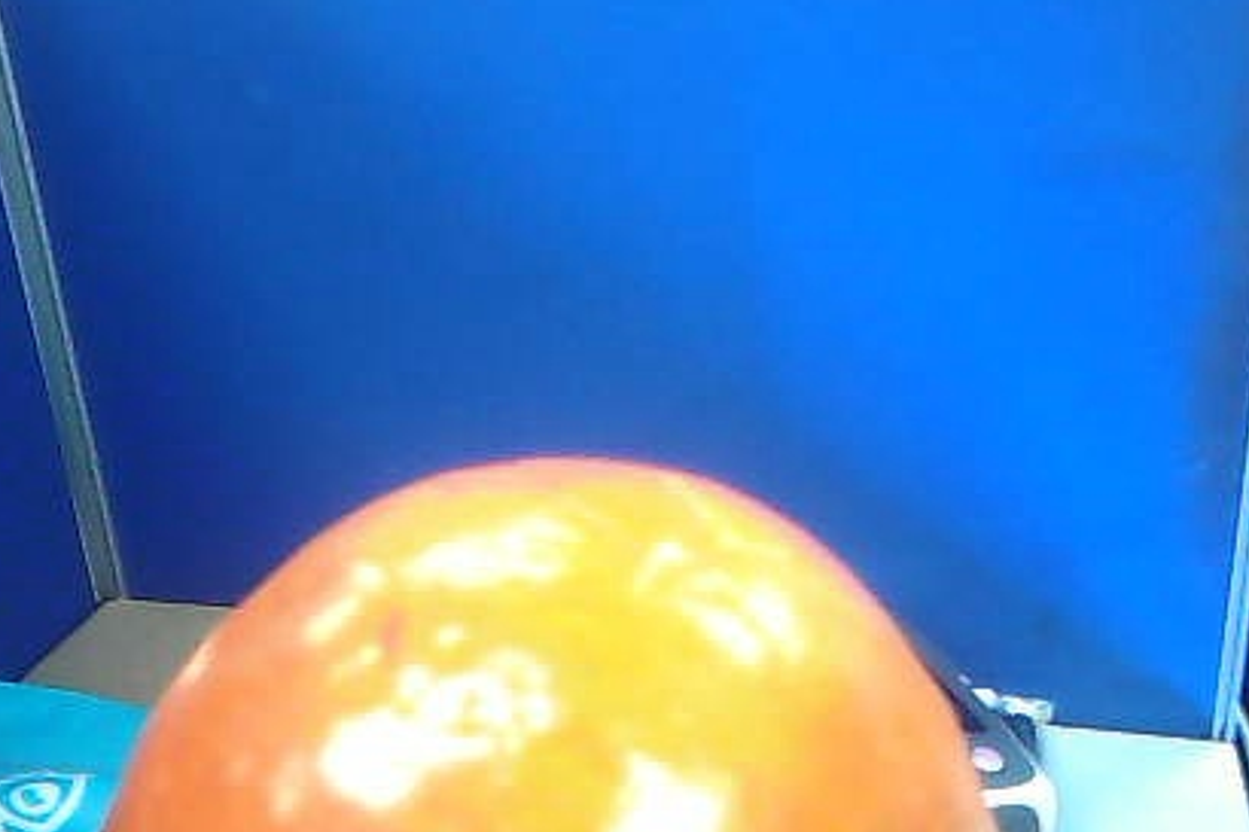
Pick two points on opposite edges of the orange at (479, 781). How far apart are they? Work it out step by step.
Actual span ~ 6.2 cm
Edge pixels: (126, 781), (973, 781)
Span in the image = 973 - 126 = 847 px
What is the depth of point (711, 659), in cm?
9.3
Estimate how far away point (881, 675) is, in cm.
10.2
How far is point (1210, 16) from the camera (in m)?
0.535
